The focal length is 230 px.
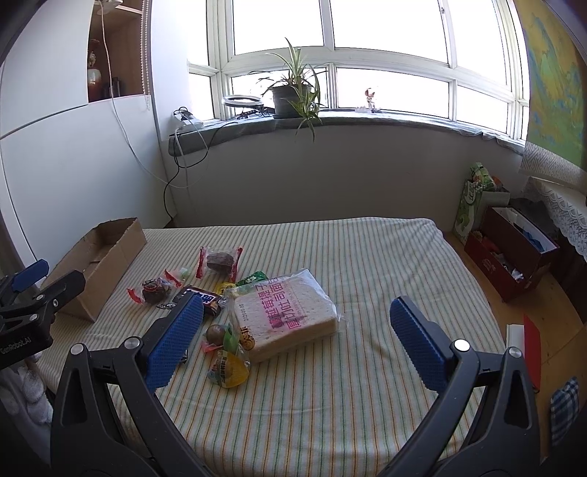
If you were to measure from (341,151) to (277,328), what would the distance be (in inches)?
24.10

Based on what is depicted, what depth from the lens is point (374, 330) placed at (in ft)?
0.76

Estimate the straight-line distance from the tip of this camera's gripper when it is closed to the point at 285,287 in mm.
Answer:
129

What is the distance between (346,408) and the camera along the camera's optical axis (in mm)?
159

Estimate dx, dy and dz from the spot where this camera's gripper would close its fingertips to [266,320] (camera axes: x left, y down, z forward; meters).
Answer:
(0.031, 0.055, 0.091)

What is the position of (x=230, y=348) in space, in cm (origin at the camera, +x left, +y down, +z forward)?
(6.4, 11.6, 19.8)

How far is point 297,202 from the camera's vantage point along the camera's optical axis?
774 mm

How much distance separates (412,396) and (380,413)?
3.7cm

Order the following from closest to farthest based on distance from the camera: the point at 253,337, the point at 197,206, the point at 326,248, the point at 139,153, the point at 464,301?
the point at 253,337, the point at 464,301, the point at 326,248, the point at 139,153, the point at 197,206

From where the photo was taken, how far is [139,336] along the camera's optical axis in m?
0.23

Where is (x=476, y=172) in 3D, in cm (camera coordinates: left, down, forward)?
(-67.4, -22.2, 62.2)

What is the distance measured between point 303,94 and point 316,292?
22.64 inches

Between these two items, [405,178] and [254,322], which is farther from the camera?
[405,178]

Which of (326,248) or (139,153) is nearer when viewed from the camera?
(326,248)

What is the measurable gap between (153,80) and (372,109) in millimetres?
1164

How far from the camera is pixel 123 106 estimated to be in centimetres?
48.4

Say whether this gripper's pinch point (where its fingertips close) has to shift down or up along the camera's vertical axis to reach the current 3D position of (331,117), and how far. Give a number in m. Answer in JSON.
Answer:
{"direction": "up", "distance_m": 0.393}

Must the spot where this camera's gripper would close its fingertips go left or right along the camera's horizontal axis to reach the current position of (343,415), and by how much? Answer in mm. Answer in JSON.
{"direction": "right", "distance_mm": 43}

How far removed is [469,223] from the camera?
0.69 m

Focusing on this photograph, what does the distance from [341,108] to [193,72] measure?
0.93 m

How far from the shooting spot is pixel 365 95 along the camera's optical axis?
1175mm

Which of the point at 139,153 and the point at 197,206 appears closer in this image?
the point at 139,153

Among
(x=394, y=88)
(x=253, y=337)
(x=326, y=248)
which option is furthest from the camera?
(x=394, y=88)

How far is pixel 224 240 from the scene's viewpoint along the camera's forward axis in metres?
0.43

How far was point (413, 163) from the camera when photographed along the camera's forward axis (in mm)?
681

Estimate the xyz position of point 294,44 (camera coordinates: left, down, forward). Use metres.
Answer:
(0.006, -1.193, 1.067)

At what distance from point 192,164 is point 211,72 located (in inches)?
33.24
